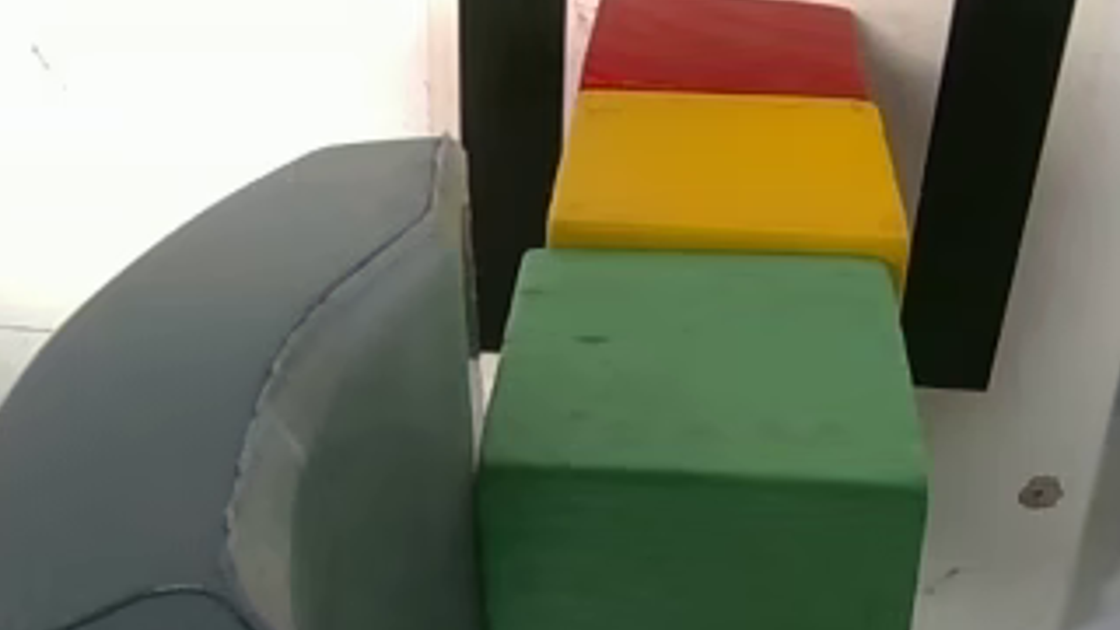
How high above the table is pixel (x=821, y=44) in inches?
0.7 inches
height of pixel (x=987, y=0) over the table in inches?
0.0 inches
